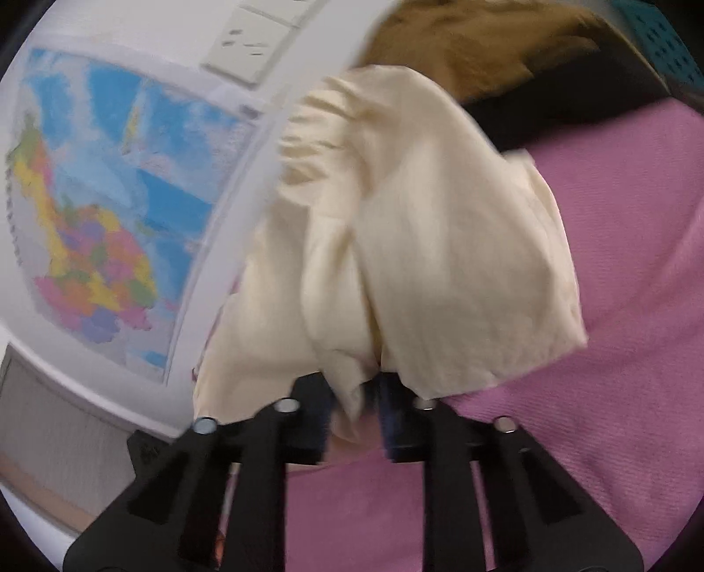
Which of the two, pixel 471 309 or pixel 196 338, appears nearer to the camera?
pixel 471 309

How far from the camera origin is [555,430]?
6.5 cm

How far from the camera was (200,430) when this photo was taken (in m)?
0.063

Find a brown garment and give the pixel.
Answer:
(462, 49)

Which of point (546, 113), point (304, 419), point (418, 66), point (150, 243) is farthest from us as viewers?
point (150, 243)

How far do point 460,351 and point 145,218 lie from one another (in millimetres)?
467

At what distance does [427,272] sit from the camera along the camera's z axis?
0.076 meters

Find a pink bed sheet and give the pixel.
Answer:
(625, 352)

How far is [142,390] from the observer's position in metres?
0.789

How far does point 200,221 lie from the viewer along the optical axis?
1.167 feet

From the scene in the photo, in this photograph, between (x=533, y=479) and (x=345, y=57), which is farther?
(x=345, y=57)

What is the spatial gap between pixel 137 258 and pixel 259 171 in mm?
304

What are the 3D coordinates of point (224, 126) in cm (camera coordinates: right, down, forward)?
(-16.1, -19.7, 26.7)

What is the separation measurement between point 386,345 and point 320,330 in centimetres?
2.3

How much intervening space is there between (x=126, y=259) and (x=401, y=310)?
21.13 inches

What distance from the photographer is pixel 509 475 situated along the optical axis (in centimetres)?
4.6

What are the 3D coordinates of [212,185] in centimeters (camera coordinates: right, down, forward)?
(-19.6, -13.6, 32.1)

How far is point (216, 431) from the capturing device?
0.064m

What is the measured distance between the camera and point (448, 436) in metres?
0.061
